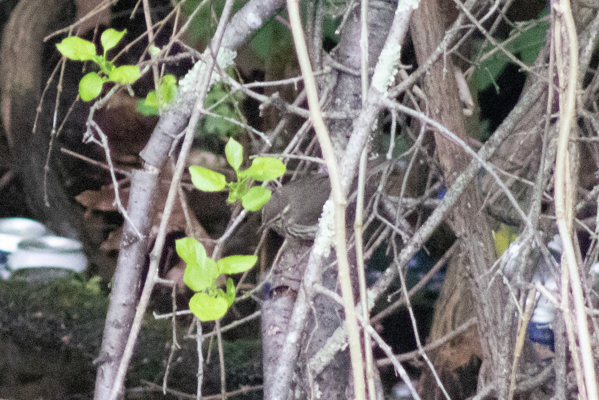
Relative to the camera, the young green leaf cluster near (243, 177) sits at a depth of 559mm.
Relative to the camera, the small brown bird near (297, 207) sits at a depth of 661mm.
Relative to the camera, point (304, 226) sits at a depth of 660mm.
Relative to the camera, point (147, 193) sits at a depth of 674mm.
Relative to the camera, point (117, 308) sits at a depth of 677mm.
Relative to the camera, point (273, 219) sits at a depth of 673mm.
